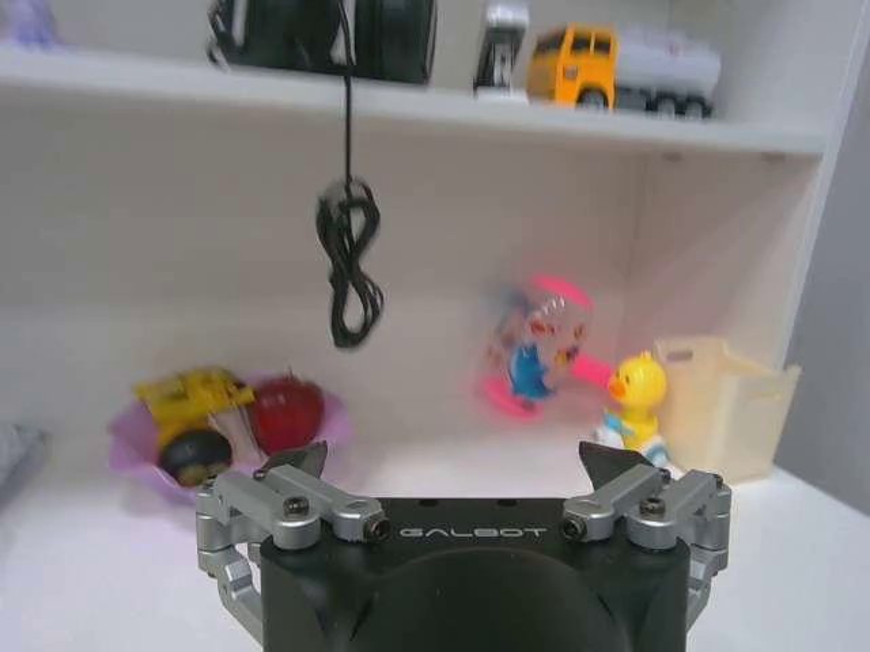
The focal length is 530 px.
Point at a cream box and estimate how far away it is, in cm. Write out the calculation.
Position in the image: (719, 400)
Edge pixels: (666, 393), (782, 430)
Size in pixels = sqrt((782 - 666)**2 + (430 - 393)**2) = 122 px
Physical size ~ 12.0 cm
Depth = focal length * physical size / size in pixels = 530 * 12.0 / 122 = 52.1 cm
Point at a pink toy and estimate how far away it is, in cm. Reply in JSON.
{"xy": [538, 345], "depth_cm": 62.3}
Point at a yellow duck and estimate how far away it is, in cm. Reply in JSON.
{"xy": [635, 397], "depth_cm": 53.8}
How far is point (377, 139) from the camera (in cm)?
58.2
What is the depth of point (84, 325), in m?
0.541
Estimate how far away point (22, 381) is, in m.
0.538
